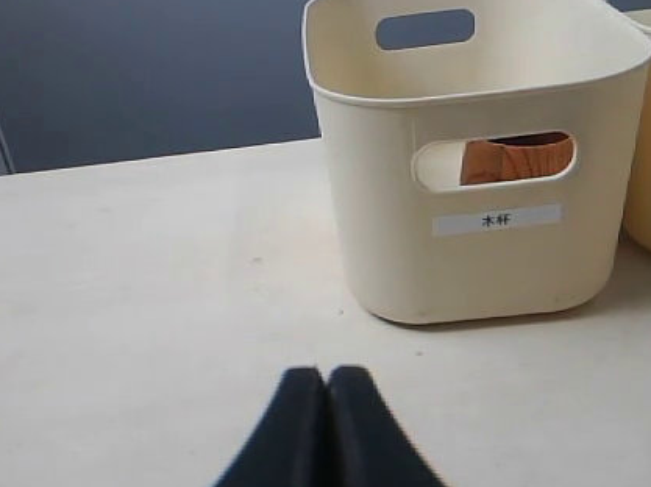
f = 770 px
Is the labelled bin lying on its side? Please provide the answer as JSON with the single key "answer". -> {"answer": "no"}
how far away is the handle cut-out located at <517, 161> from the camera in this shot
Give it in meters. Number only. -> 0.516
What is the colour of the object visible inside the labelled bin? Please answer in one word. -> Brown
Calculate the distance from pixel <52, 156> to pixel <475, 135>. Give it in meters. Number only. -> 0.865
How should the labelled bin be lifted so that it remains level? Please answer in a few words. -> By the openings on opposite sides
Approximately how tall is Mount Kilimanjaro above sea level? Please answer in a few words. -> About 5,895 metres
